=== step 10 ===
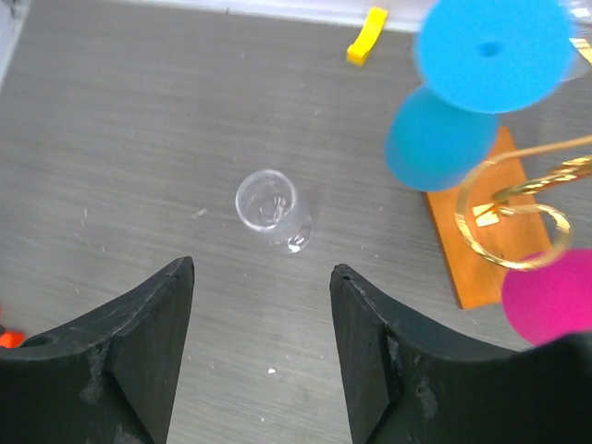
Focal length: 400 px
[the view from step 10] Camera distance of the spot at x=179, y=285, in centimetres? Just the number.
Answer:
12.4
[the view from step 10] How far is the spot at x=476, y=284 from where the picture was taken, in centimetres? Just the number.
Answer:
49.8
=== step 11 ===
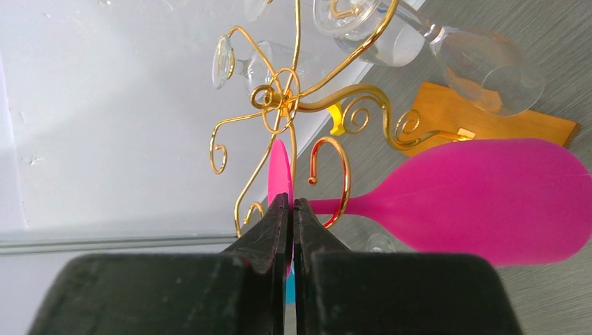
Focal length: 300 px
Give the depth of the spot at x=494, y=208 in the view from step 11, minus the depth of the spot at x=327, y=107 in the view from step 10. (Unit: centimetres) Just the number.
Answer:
-42.9
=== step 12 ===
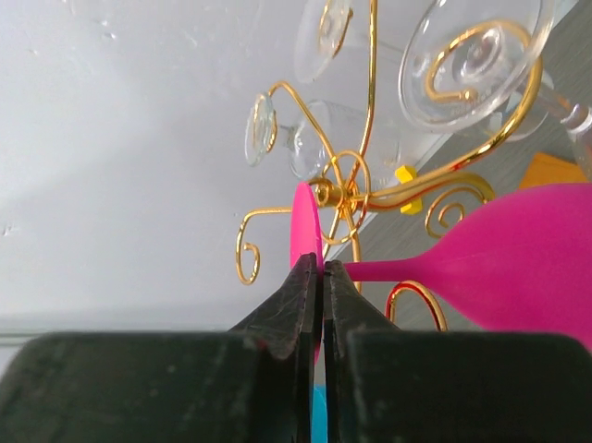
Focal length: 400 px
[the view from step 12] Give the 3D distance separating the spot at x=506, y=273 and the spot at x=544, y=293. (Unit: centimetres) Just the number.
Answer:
1.6
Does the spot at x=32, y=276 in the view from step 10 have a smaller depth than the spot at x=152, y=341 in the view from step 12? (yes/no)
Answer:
no
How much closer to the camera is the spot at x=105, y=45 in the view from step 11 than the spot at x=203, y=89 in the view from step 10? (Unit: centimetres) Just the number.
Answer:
14.9
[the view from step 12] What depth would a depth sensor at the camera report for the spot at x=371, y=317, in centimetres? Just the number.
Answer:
8.8
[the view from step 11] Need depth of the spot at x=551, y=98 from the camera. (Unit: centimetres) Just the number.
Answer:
35.8
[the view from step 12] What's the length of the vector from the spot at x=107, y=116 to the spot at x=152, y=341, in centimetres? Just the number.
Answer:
54.5
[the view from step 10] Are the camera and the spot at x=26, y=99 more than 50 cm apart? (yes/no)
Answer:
yes
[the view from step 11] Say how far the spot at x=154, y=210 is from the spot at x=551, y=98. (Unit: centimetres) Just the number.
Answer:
90.3
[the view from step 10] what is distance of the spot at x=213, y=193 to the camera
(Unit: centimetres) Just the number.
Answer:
58.1
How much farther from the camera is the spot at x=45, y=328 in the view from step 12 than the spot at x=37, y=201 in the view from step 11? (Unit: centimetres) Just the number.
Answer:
20.1
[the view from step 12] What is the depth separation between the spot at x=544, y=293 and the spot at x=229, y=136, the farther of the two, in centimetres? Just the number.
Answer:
41.6
